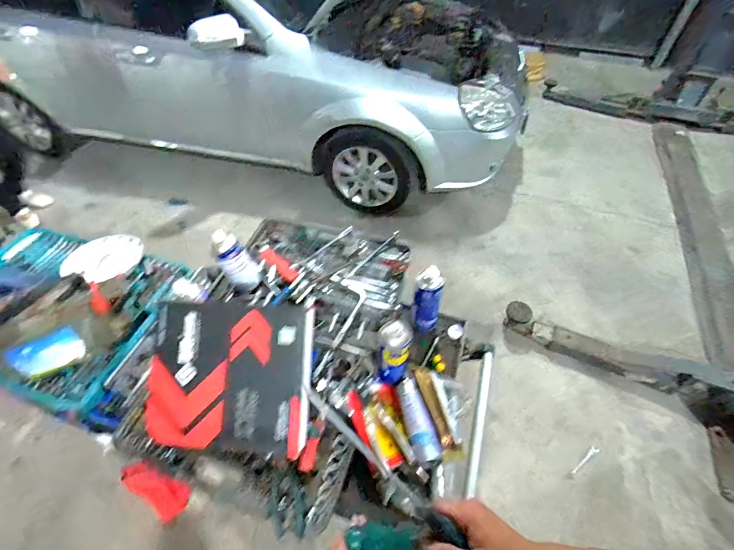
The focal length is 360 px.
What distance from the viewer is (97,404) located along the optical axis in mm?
898

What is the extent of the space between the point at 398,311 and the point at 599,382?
140.8 centimetres

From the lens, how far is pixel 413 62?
2.205 meters

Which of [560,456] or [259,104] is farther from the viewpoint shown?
[259,104]

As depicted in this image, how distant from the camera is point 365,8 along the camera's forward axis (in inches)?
77.35

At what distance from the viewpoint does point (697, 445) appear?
1389 millimetres

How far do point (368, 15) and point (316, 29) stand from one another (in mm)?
297

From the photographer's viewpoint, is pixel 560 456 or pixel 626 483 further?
pixel 560 456

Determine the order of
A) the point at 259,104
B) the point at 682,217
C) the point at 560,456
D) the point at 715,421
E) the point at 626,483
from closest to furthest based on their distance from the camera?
the point at 626,483 < the point at 560,456 < the point at 715,421 < the point at 682,217 < the point at 259,104

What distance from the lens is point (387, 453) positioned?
0.691 m

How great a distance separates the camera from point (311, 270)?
3.186ft

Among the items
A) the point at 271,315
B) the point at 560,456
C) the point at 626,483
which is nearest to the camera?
the point at 271,315

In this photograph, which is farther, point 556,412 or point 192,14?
point 192,14

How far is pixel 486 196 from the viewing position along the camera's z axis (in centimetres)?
207.3

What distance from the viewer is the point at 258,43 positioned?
1925 millimetres

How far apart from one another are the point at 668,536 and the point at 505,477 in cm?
51.0

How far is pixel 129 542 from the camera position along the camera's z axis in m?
1.326

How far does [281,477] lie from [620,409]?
1369 millimetres

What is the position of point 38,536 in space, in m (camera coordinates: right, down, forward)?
(-1.183, 0.942, 1.307)

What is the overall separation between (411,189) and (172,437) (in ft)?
6.215

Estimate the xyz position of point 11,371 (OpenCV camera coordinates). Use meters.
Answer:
(-0.809, 0.220, 0.827)

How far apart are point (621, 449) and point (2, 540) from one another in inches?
90.62

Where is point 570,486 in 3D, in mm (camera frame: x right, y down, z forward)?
(757, 788, 1351)
